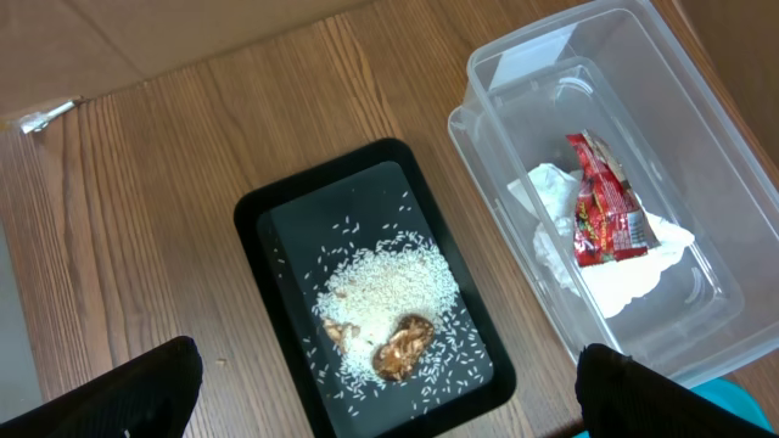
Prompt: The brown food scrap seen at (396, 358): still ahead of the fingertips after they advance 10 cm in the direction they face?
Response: yes

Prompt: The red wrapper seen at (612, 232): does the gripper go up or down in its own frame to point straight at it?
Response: down

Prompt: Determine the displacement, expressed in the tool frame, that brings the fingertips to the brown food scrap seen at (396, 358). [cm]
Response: right: 0.5 cm, down: 21.4 cm, forward: 21.2 cm

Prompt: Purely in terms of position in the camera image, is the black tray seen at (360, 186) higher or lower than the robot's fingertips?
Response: higher

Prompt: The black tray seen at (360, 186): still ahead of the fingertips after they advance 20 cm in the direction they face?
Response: yes

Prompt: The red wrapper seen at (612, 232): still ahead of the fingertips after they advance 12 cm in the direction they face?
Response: yes

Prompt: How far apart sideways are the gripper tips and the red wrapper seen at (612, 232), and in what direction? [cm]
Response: right: 20.3 cm

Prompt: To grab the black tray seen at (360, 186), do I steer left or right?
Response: left

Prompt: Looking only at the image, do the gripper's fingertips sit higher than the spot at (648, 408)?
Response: yes

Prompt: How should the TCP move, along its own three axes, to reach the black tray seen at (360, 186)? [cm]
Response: left: 3.3 cm, down: 8.1 cm, forward: 32.5 cm

